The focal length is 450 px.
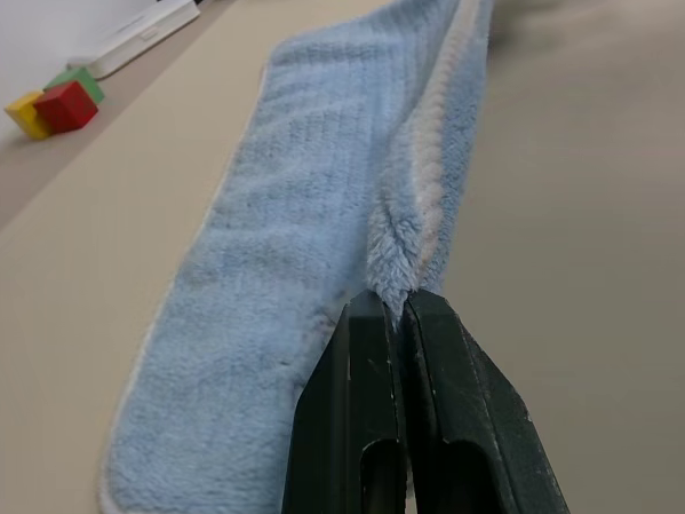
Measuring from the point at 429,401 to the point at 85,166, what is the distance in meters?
0.452

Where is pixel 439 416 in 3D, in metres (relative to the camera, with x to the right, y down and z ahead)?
(0.013, 0.022, 0.060)

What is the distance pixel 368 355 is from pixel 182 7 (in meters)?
0.764

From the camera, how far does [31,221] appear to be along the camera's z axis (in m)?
0.376

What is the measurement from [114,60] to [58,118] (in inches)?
6.51

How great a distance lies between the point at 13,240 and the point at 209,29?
0.415 m

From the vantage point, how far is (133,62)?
0.641m

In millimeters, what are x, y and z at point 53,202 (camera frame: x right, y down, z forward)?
(-250, -47, 390)

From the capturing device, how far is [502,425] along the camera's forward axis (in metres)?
0.061

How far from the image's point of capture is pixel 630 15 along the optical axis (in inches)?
11.82

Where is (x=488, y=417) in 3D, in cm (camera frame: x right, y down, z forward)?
(2.0, 2.2, 6.1)

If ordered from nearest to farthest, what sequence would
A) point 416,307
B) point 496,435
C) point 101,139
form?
point 496,435 → point 416,307 → point 101,139

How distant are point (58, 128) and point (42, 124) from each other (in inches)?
0.84

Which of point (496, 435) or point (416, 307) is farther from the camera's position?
point (416, 307)

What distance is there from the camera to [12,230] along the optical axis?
0.376 meters

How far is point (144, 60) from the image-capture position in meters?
0.630

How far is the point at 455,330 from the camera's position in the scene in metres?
0.074

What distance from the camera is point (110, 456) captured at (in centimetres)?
17.1

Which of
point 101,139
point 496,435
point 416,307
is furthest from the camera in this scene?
point 101,139

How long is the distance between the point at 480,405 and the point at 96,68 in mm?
711

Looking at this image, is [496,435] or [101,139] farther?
[101,139]

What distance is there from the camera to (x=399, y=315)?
85 mm

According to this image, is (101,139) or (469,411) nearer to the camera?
(469,411)
